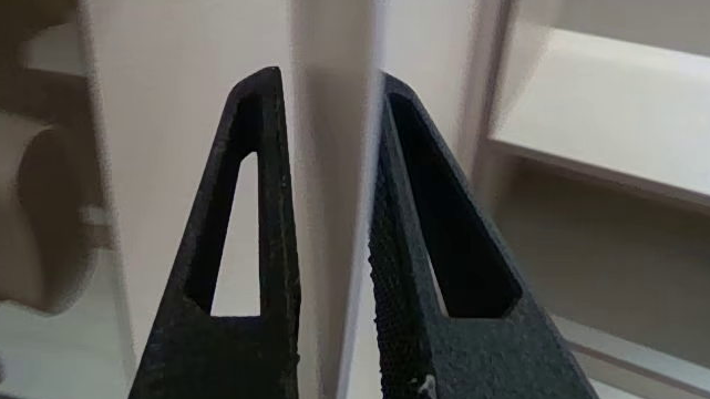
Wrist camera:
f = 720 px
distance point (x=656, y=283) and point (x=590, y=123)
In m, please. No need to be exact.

Approx. 0.4 m.

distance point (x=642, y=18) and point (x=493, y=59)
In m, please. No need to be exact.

Approx. 0.4 m.

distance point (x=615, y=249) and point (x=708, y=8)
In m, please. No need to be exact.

Approx. 0.4 m.

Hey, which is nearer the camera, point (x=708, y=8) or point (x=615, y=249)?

Point (x=708, y=8).

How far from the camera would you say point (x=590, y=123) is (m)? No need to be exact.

Approx. 1.2 m.

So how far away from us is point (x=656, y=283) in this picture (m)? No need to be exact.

Approx. 1.3 m.

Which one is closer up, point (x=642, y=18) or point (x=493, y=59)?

Point (x=493, y=59).

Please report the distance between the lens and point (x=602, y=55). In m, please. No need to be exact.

Approx. 1.3 m.

